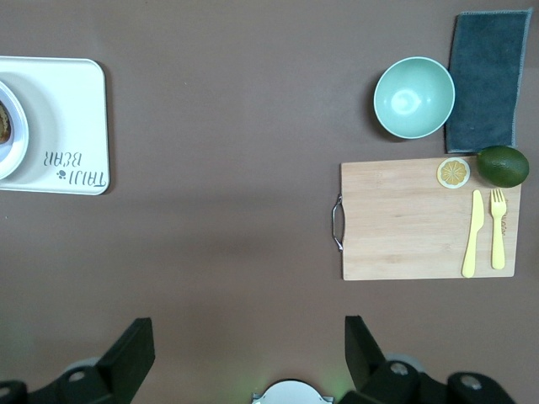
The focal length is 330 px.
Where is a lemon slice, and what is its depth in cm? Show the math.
Location: (453, 170)
Endpoints: (437, 172), (469, 172)
Size in the image = 469 - 437 = 32 px
Actual size ≈ 5.8 cm
Depth = focal length · actual size / size in the image = 330 · 5.8 / 32 = 59.8 cm
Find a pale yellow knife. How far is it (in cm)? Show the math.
Location: (477, 210)
Endpoints: (468, 276), (480, 192)
Size in the image = √((480 - 468)² + (276 - 192)²) = 85 px
Actual size ≈ 16.6 cm
Depth = focal length · actual size / size in the image = 330 · 16.6 / 85 = 64.4 cm
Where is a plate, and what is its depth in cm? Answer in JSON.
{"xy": [13, 149], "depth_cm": 66.5}
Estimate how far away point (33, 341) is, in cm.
75.4
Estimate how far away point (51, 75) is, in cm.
64.0
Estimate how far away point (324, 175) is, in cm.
63.3
